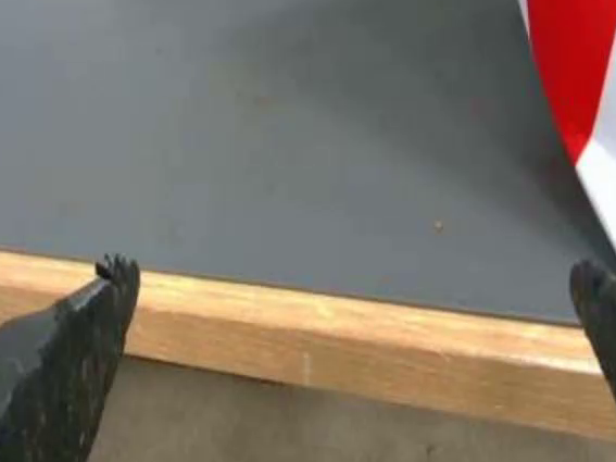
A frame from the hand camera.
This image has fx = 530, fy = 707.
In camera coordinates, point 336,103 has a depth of 31.0 centimeters.
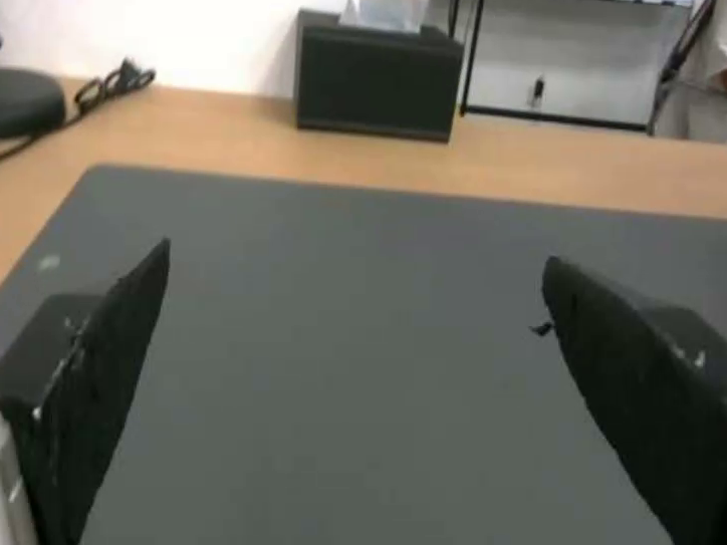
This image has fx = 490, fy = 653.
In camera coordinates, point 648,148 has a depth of 78.8 centimeters.
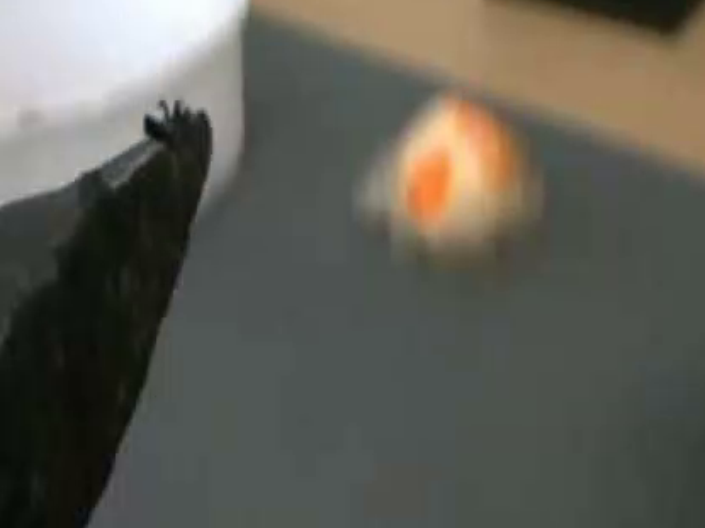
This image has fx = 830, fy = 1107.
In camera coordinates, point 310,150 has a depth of 62.8 centimeters.
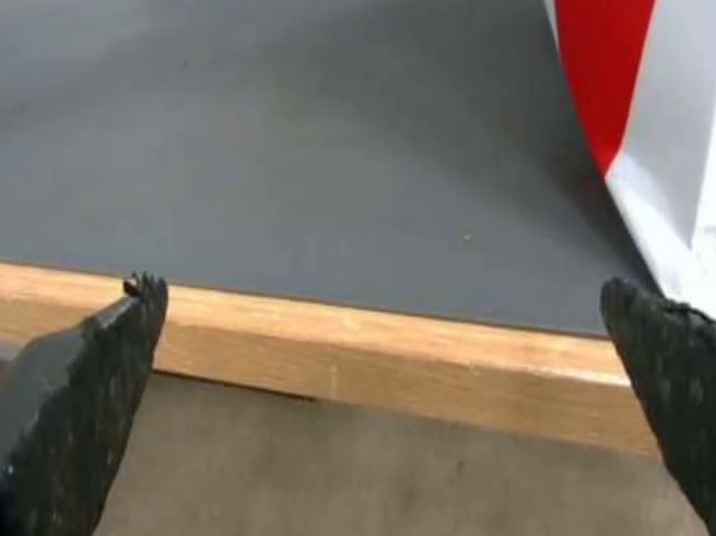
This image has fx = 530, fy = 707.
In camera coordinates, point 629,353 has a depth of 11.7 centimeters.
